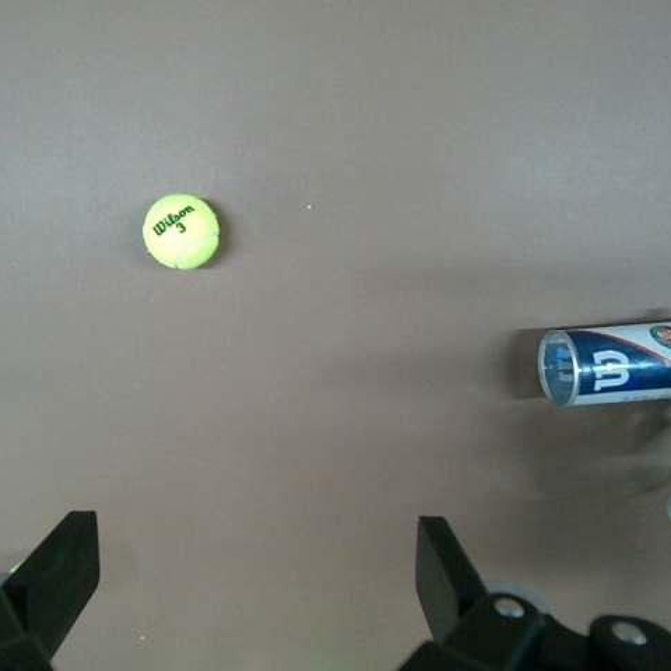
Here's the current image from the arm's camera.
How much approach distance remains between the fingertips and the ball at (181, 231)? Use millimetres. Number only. 327
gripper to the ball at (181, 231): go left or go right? left
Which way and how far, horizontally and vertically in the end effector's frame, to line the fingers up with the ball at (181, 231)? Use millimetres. left by 89 and up by 131
